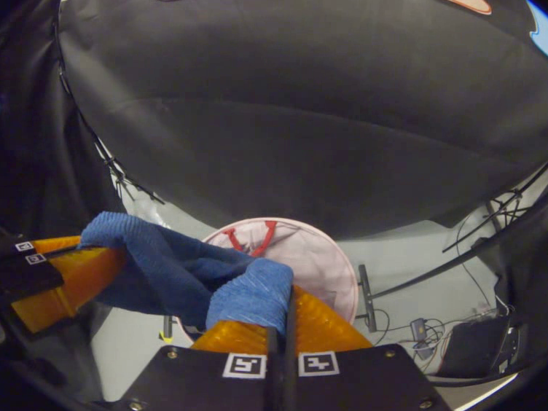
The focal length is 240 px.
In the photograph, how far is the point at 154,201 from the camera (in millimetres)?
1221

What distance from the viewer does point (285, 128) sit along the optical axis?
0.477 meters

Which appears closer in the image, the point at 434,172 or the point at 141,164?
the point at 434,172

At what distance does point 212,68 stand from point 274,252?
527 millimetres

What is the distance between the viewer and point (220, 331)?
0.092 m

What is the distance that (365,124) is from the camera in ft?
1.362

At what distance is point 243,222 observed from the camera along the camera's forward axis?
52.7cm

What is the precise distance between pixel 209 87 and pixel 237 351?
0.507m

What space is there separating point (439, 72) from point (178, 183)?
846 mm

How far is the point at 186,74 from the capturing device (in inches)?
15.74

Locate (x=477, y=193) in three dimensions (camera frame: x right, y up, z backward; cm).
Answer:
(61.9, 3.3, -50.4)

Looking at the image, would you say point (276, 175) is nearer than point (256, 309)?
No

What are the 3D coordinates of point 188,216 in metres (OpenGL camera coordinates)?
(-0.444, -0.065, -1.153)

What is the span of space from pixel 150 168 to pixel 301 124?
1.929ft

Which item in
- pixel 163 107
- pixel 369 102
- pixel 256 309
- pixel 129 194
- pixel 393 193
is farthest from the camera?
pixel 129 194

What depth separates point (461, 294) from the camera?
75.7 centimetres

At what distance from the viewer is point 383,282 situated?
85.6 cm
